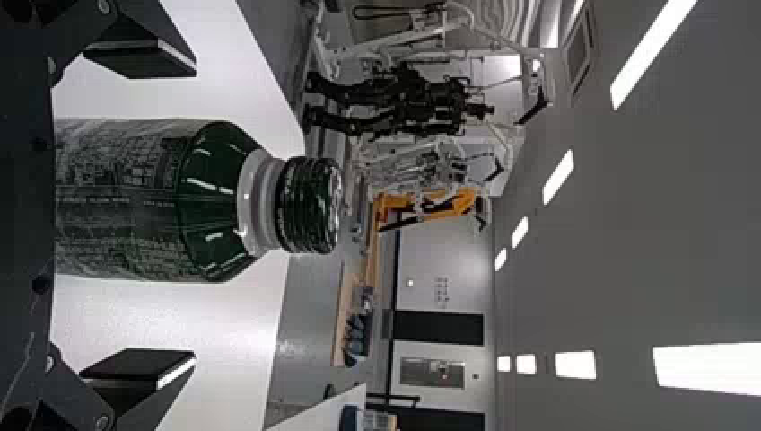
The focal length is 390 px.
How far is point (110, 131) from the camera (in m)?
0.14
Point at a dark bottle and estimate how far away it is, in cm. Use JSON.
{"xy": [180, 202], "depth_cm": 12.8}
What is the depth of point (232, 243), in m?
0.14
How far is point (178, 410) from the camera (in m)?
0.26
